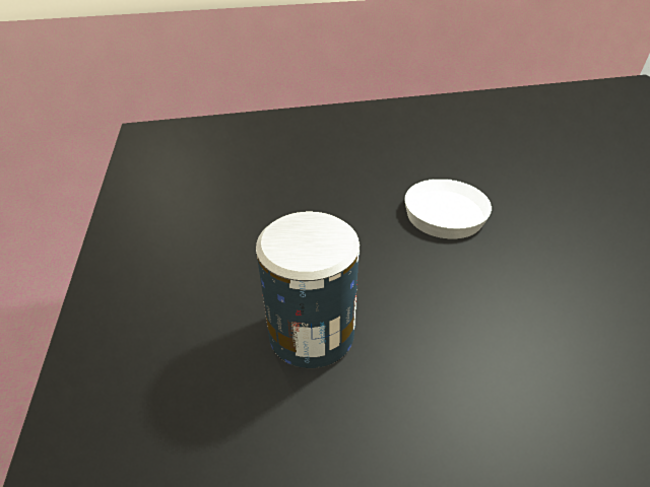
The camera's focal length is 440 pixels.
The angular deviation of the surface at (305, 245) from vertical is 90°.
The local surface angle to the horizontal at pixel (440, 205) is 0°.
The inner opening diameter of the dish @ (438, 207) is 9 centimetres.
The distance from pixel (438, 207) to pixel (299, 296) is 28 centimetres.
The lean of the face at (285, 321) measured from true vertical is 0°.
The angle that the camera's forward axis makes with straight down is 49°.
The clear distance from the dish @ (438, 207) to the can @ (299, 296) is 14 centimetres.
